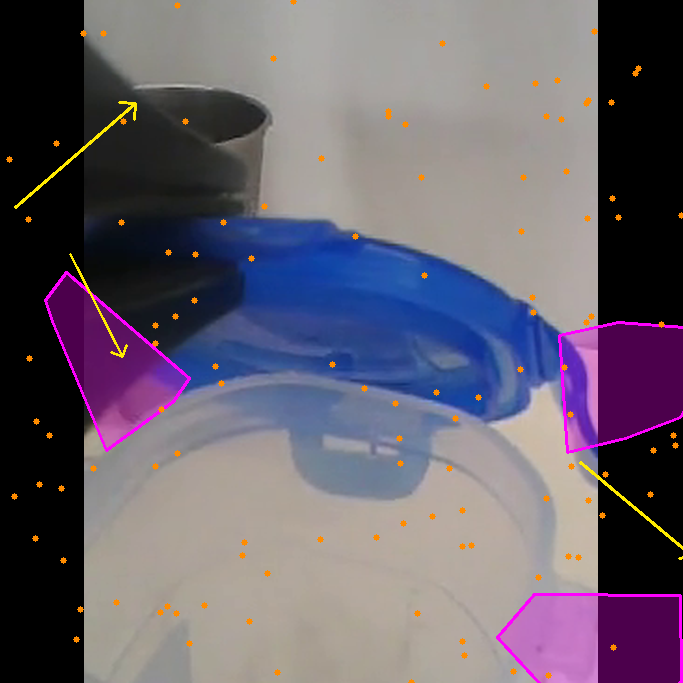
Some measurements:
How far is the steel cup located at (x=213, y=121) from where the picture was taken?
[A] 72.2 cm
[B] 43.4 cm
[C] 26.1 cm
B
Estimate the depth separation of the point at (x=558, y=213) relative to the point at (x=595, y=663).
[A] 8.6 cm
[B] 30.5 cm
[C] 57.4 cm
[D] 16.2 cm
D
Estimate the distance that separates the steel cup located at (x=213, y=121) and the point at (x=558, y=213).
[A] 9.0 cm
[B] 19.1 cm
B
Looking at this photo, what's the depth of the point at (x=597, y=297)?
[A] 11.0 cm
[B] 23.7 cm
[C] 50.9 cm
C
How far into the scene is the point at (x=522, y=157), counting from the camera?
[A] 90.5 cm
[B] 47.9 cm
B
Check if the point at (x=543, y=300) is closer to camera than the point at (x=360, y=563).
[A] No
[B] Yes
A
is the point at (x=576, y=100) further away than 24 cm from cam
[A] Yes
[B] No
A
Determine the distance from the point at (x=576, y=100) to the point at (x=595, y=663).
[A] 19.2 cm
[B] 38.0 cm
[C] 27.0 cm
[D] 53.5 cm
C
